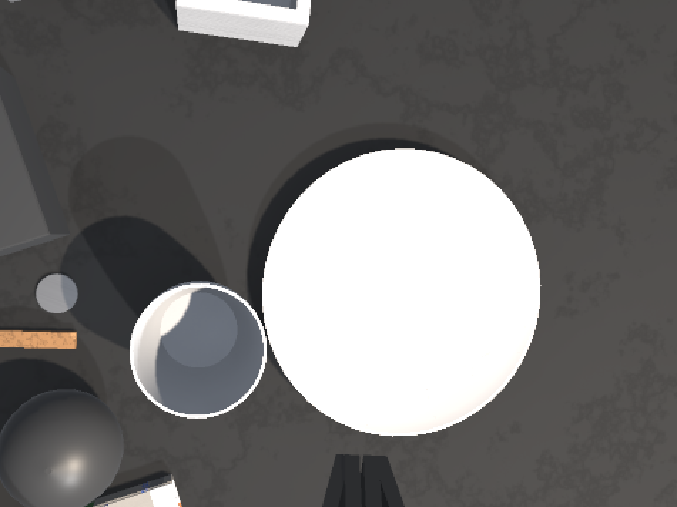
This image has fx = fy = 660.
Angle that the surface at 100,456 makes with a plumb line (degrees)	42
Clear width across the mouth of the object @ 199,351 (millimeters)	55
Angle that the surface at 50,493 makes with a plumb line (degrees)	66
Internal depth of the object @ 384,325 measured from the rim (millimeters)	11
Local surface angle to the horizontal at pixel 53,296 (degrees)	0
